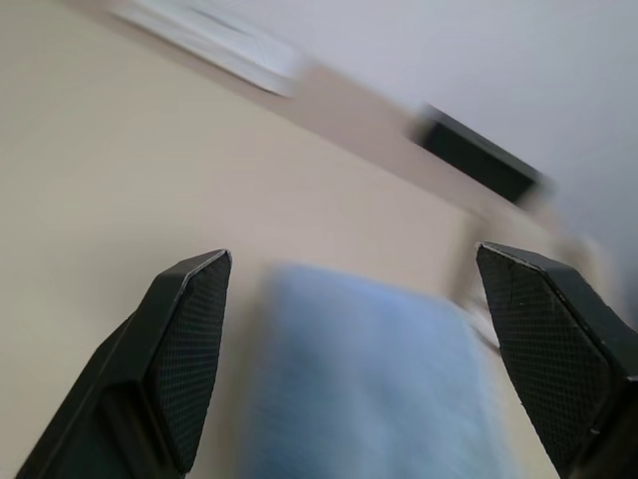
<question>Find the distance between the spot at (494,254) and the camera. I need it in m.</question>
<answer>~0.091 metres.</answer>
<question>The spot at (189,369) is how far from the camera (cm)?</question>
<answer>~7.1 centimetres.</answer>
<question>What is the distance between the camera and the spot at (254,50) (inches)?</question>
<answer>~16.9 inches.</answer>
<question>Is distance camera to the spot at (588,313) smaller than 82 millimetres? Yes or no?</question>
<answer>Yes.</answer>
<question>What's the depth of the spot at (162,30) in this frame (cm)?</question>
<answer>~39.7 centimetres.</answer>
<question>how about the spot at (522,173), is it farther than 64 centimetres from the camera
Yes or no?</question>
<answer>No.</answer>
